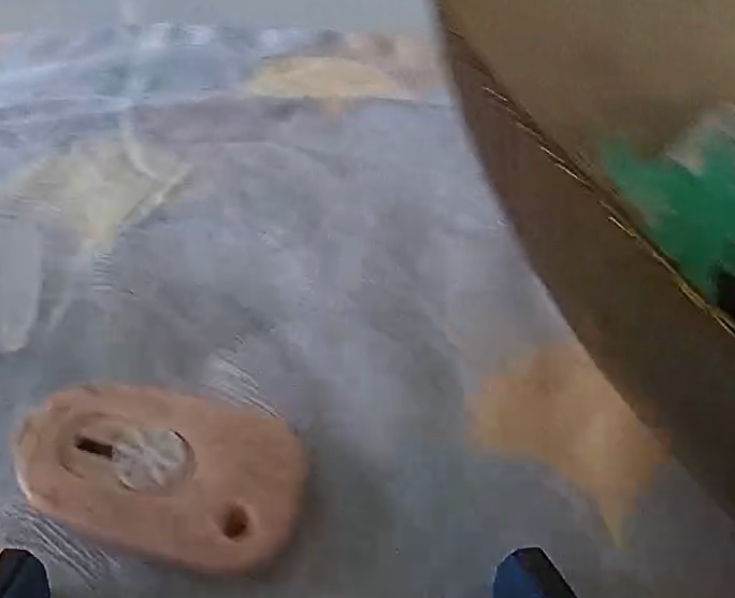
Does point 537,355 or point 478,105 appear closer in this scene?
point 478,105

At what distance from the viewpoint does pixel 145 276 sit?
15.8cm

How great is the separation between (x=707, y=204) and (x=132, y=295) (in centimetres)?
13.9

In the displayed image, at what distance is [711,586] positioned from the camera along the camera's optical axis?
12.0cm

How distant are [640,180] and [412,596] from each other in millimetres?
109

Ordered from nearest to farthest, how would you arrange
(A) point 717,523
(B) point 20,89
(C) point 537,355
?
(A) point 717,523 < (C) point 537,355 < (B) point 20,89

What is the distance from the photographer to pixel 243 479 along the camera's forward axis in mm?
115

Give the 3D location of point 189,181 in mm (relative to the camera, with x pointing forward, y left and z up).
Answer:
(184, 50, 35)

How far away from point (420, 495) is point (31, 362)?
0.091 m

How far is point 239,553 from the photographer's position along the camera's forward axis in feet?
0.350

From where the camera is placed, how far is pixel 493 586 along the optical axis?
0.113m

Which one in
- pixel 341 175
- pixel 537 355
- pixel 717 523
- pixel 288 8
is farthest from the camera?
pixel 288 8

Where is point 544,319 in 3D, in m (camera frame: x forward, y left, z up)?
(0.163, -0.045, -0.005)

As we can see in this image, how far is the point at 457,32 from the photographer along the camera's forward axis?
105mm

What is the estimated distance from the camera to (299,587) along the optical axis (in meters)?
0.112

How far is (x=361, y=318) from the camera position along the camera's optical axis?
15.6 cm

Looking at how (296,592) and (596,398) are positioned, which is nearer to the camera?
(296,592)

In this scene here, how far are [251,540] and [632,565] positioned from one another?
0.257ft

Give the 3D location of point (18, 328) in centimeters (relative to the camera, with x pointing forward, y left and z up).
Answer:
(14.3, 8.3, -0.6)

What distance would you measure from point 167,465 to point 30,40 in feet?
0.716

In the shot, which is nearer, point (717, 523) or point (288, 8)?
point (717, 523)

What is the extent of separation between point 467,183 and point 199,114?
3.48 inches

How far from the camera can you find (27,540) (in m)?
0.110
